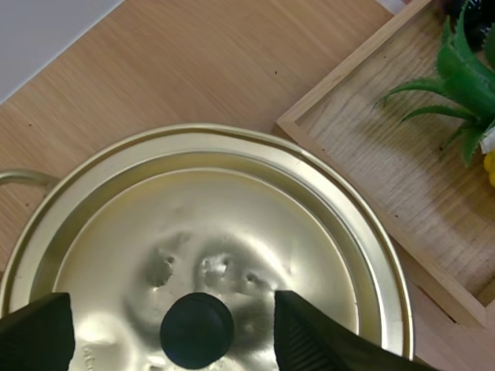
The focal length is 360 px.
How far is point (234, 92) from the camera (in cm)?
24.0
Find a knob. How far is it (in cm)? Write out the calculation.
Position in the image: (196, 329)
Opposite edges: (171, 306), (221, 356)
Size in the image = sqrt((221 - 171)^2 + (356 - 306)^2) = 71 px
True size ≈ 2.5 cm
Distance = focal length * true size / size in the image = 360 * 2.5 / 71 = 12.7 cm
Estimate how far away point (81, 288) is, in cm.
15.5
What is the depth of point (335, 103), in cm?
22.6
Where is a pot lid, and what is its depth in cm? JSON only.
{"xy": [214, 256], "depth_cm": 14.9}
